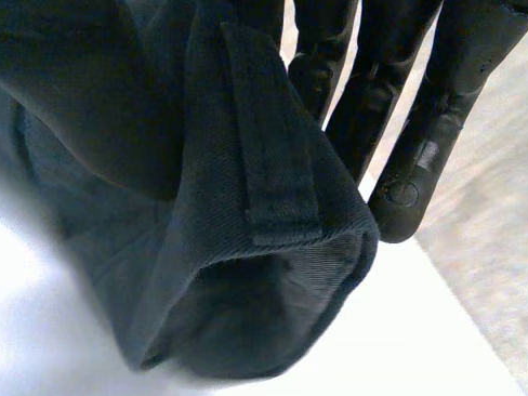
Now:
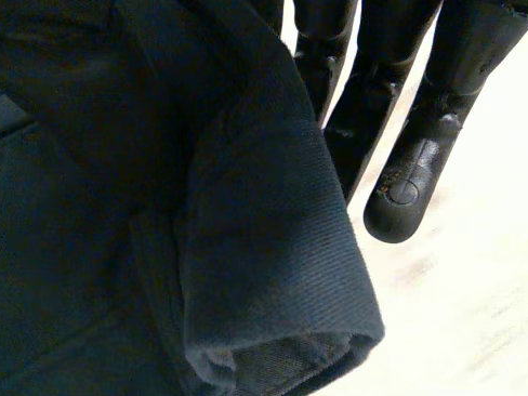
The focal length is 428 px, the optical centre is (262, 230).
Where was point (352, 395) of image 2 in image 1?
out of view
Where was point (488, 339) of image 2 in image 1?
out of view
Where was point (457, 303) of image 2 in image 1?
out of view
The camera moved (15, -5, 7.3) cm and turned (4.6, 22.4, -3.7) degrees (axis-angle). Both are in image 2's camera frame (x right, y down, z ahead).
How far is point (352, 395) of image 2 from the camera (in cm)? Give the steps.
Same point in image 1: out of view, so can't triangulate
Depth by eye ≈ 49.2 cm
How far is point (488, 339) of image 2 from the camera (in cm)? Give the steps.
Same point in image 1: out of view, so can't triangulate
Depth by eye ≈ 47.0 cm
